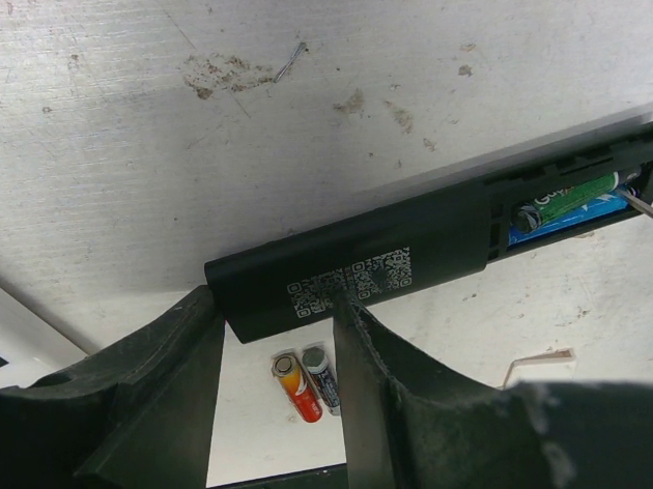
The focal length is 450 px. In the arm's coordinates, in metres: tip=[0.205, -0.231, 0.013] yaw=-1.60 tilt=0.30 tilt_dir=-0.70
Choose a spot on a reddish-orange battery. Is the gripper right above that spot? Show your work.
Reddish-orange battery: at (289, 375)
Going straight down, the gripper lands at: (276, 296)
Error right in the picture ≈ 0.004 m
Error up in the picture ≈ -0.049 m
Picture right, in the arm's axes = (cos(yaw), sin(yaw)) = (cos(-1.60), sin(-1.60)) = (-0.029, -1.000)
Picture up, in the arm's axes = (-sin(yaw), cos(yaw)) = (1.000, -0.029)
Move = error right × picture right + error up × picture up = 0.004 × (-0.029, -1.000) + (-0.049) × (1.000, -0.029) = (-0.049, -0.003) m
New position = tip + move = (0.205, -0.231) + (-0.049, -0.003) = (0.156, -0.234) m
Length of the move = √((-0.049)² + (-0.003)²) = 0.049 m
Lined up (within 0.02 m)? 0.049 ≥ 0.02, so no
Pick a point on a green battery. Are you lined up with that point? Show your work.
Green battery: at (548, 206)
Going straight down, the gripper lands at: (276, 296)
Error right in the picture ≈ 0.087 m
Error up in the picture ≈ 0.028 m
Picture right, in the arm's axes = (cos(yaw), sin(yaw)) = (cos(-1.60), sin(-1.60)) = (-0.029, -1.000)
Picture up, in the arm's axes = (-sin(yaw), cos(yaw)) = (1.000, -0.029)
Move = error right × picture right + error up × picture up = 0.087 × (-0.029, -1.000) + 0.028 × (1.000, -0.029) = (0.025, -0.088) m
New position = tip + move = (0.205, -0.231) + (0.025, -0.088) = (0.230, -0.319) m
Length of the move = √(0.025² + (-0.088)²) = 0.091 m
Lined up (within 0.02 m)? 0.091 ≥ 0.02, so no
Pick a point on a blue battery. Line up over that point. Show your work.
Blue battery: at (609, 203)
Going straight down, the gripper lands at: (276, 296)
Error right in the picture ≈ 0.112 m
Error up in the picture ≈ 0.025 m
Picture right, in the arm's axes = (cos(yaw), sin(yaw)) = (cos(-1.60), sin(-1.60)) = (-0.029, -1.000)
Picture up, in the arm's axes = (-sin(yaw), cos(yaw)) = (1.000, -0.029)
Move = error right × picture right + error up × picture up = 0.112 × (-0.029, -1.000) + 0.025 × (1.000, -0.029) = (0.022, -0.113) m
New position = tip + move = (0.205, -0.231) + (0.022, -0.113) = (0.227, -0.344) m
Length of the move = √(0.022² + (-0.113)²) = 0.115 m
Lined up to begin with (within 0.02 m)? 0.115 ≥ 0.02, so no
